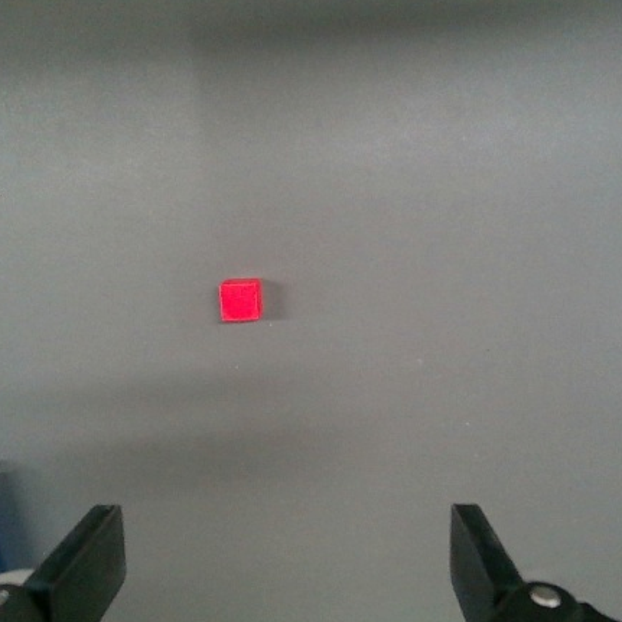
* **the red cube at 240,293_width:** 1.6 inches
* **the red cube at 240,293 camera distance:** 21.8 inches
